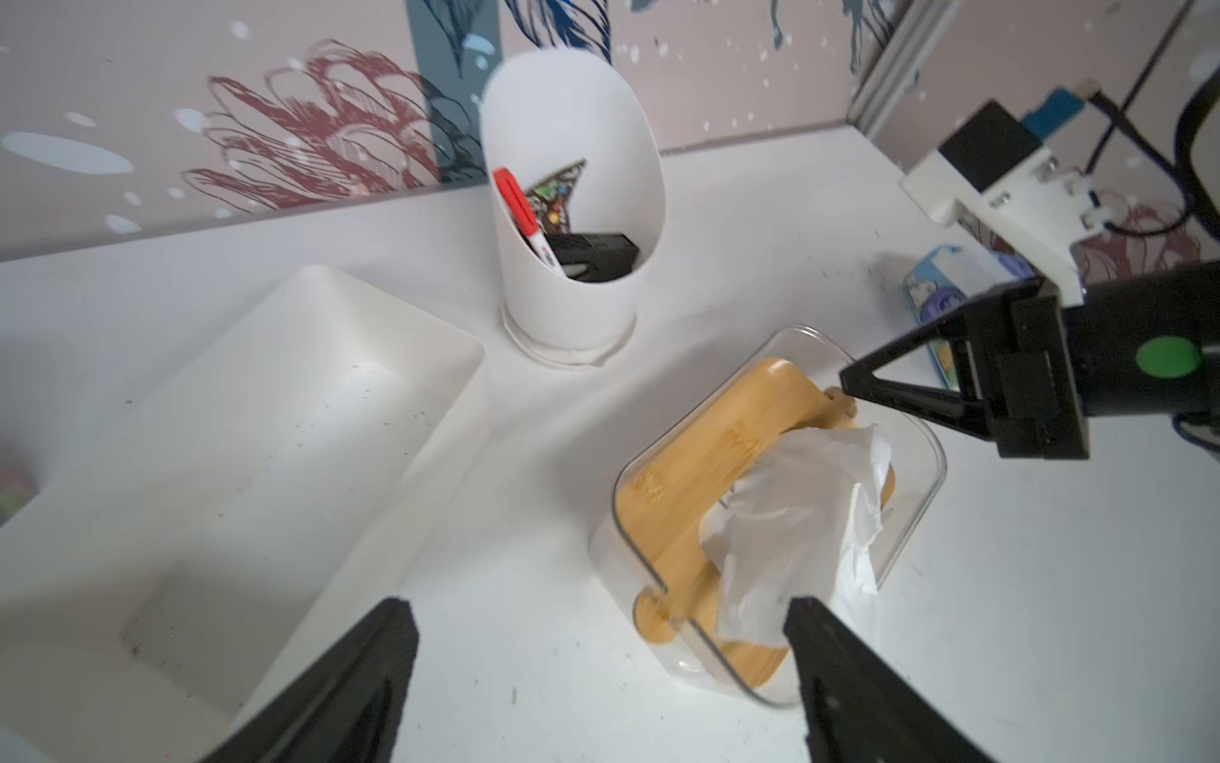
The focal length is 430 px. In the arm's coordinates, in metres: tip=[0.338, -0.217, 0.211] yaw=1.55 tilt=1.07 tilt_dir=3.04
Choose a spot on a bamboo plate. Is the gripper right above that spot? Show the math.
Bamboo plate: at (687, 463)
Where the gripper would land: (552, 657)
Offset right in the image ≈ 0.064 m
Offset up in the image ≈ 0.082 m
Image right, in the arm's axes = (cos(yaw), sin(yaw)) = (cos(1.55), sin(1.55)) = (0.021, 1.000)
Image up, in the arm's axes = (-sin(yaw), cos(yaw)) = (-1.000, 0.021)
Move = offset right × image right + offset up × image up = 0.064 × (0.021, 1.000) + 0.082 × (-1.000, 0.021) = (-0.081, 0.066) m
Goal = tip + move = (0.338, -0.217) + (-0.081, 0.066) = (0.257, -0.151) m
Length of the move = √((-0.081)² + 0.066²) = 0.104 m
Lined up (within 0.02 m)? 0.104 ≥ 0.02, so no
